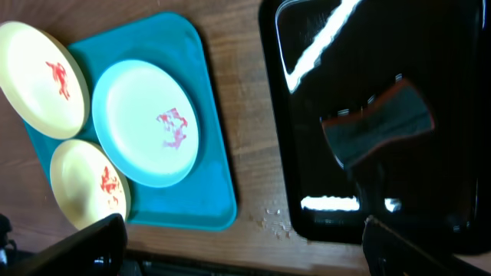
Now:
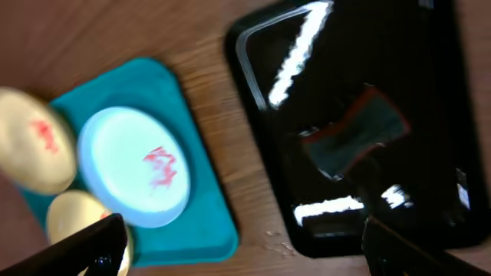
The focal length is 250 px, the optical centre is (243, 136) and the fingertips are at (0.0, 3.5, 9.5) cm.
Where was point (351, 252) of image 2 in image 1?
[348, 241]
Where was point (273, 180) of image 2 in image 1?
[284, 159]
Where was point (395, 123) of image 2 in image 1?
[421, 118]
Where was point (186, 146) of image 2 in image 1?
[201, 112]
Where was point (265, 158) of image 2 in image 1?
[279, 135]
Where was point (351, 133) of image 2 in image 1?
[373, 122]
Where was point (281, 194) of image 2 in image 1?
[289, 174]
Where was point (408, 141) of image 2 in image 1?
[431, 138]
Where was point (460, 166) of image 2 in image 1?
[477, 174]
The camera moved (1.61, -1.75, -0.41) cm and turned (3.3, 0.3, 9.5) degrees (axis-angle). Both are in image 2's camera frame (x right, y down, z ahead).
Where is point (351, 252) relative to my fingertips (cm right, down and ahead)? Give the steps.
Match in image 1: (348, 241)
Lens distortion: small
With the camera's turn undone = (348, 241) rotated by (-3.3, -0.3, -9.5) degrees = (366, 239)
Parallax in x = 366 - 351 = 15 px
Pixels from centre = 366 - 243 = 123 px
Depth = (focal length * move right - pixels from centre * move ahead) / parallax = (250 * 1.61 - 123 * (-0.41)) / 15 = (402.5 - (-50.43)) / 15 = 452.93 / 15 = 30.2 cm
Right of the camera: about 13.2 cm
Down from the camera: about 14.1 cm
From the fingertips = (right, down, depth) - fingertips = (13.2, 14.1, 30.2) - (0.0, 3.5, 9.5) = (13.2, 10.6, 20.7) cm
Between the fingers? no
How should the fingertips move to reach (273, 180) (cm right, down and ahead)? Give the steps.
Match in image 1: (284, 159)
Lens distortion: small
With the camera's turn undone = (284, 159) rotated by (-3.3, -0.3, -9.5) degrees = (287, 166)
Parallax in x = 287 - 273 = 14 px
Pixels from centre = 287 - 243 = 44 px
Depth = (focal length * move right - pixels from centre * move ahead) / parallax = (250 * 1.61 - 44 * (-0.41)) / 14 = (402.5 - (-18.04)) / 14 = 420.54 / 14 = 30.0 cm
Right of the camera = (x - centre x) * depth / focal length = (273 - 243) * 30.0 / 250 = 3.6 cm
Down from the camera = (y - centre y) * depth / focal length = (180 - 136) * 30.0 / 250 = 5.3 cm
From the fingertips = (right, down, depth) - fingertips = (3.6, 5.3, 30.0) - (0.0, 3.5, 9.5) = (3.6, 1.8, 20.5) cm
Between the fingers? no
